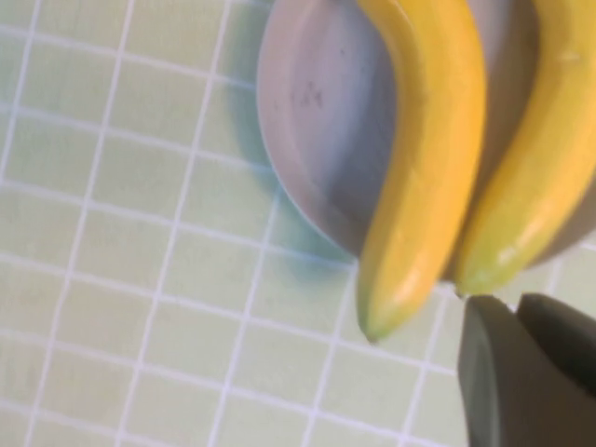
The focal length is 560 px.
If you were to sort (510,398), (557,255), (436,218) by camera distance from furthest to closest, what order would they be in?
1. (557,255)
2. (436,218)
3. (510,398)

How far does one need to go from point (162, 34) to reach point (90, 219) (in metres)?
0.10

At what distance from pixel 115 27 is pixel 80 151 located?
0.221 ft

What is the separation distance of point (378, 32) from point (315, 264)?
0.405ft

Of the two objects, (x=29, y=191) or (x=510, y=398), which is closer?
(x=510, y=398)

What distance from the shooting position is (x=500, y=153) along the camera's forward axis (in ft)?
0.95

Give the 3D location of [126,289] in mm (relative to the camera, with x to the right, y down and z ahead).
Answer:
(-92, 29, 308)

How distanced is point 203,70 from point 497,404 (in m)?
0.26

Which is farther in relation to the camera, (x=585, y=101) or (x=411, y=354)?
(x=411, y=354)

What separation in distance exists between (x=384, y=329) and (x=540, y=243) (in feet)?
0.26

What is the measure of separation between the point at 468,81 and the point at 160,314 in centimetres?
19.5

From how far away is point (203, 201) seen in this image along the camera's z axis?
0.30m

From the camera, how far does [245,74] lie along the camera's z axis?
0.29m

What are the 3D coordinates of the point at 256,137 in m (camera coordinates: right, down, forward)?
(-0.021, -0.052, 0.297)

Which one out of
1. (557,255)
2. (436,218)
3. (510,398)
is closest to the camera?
(510,398)

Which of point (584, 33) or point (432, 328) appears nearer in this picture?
point (584, 33)

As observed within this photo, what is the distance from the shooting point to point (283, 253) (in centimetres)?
30.1

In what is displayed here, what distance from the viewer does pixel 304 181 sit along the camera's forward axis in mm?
287

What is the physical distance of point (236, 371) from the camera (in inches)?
12.13

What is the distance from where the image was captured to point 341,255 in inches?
11.81

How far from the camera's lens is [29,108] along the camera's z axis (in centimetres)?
30.4

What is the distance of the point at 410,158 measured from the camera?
0.815ft

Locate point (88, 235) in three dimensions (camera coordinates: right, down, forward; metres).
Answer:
(-0.113, 0.000, 0.307)
